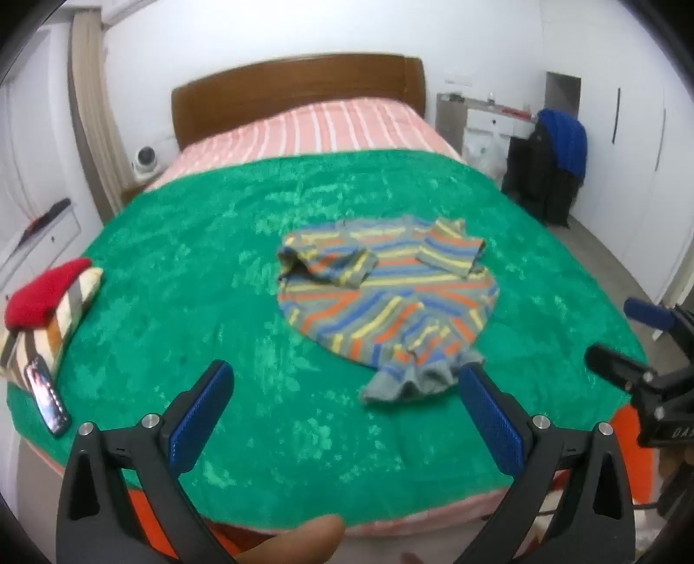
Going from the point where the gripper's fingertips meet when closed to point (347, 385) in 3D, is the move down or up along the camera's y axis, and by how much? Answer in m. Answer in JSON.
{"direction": "down", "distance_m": 0.088}

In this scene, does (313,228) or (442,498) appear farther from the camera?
(313,228)

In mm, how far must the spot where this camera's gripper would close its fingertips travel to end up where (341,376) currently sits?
215

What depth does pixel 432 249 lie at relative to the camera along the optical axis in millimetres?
515

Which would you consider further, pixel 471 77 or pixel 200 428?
pixel 471 77

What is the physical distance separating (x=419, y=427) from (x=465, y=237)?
421 millimetres

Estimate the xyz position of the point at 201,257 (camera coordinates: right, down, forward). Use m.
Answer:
(-0.318, -0.067, 0.532)

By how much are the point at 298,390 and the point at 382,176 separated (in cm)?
75.6

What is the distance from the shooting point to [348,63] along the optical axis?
1384mm

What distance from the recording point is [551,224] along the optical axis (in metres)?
1.68

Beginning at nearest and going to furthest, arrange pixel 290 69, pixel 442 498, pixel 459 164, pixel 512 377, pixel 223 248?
pixel 442 498, pixel 512 377, pixel 223 248, pixel 459 164, pixel 290 69

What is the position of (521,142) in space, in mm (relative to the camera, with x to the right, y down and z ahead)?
(1329, -1088, 1475)

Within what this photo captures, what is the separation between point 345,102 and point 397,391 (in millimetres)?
1707

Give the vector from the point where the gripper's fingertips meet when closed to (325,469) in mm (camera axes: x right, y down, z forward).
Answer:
(-21, 164, 113)

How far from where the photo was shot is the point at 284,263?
45.5 centimetres

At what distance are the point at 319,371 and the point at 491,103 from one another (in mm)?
2256

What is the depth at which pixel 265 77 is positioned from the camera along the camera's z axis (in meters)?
1.37

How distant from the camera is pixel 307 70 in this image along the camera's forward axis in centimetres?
138.7

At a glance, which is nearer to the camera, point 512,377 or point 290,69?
point 512,377

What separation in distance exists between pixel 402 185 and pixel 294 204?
13.48 inches

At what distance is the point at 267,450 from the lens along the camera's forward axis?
0.846 ft

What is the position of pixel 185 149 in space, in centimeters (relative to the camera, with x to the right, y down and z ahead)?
(-117.0, -101.9, 152.6)

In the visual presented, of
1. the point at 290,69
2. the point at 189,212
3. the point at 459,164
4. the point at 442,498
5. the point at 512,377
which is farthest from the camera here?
the point at 290,69

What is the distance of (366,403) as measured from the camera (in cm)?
29.7

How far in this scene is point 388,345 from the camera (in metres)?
0.34

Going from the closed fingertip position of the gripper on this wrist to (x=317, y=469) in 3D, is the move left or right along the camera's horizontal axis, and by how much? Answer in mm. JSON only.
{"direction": "left", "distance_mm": 29}

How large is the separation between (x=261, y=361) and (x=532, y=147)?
85.92 inches
